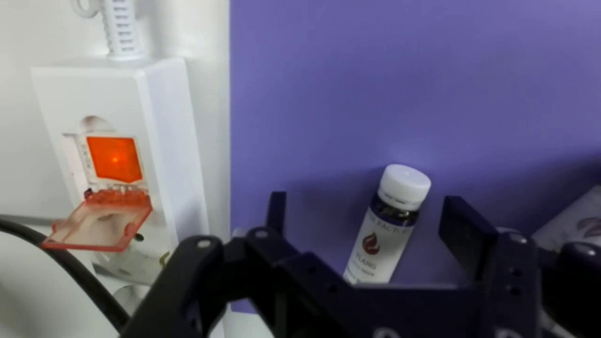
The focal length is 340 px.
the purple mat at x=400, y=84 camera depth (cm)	16
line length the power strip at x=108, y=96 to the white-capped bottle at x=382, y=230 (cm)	13
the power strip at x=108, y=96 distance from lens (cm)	13
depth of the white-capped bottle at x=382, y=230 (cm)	17
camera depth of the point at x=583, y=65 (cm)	15
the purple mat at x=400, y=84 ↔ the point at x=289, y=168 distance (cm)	7
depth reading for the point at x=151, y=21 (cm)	16
